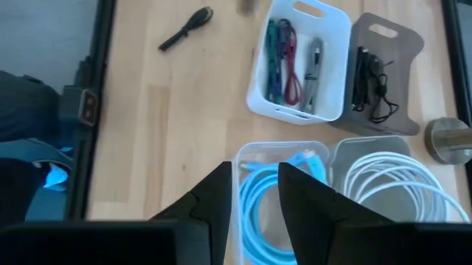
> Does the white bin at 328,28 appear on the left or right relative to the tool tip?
right
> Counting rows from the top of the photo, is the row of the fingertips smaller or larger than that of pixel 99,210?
smaller
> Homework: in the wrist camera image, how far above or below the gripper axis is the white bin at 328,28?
7.9 cm up
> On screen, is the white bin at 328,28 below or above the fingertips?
above
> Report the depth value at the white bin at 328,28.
42.3 cm
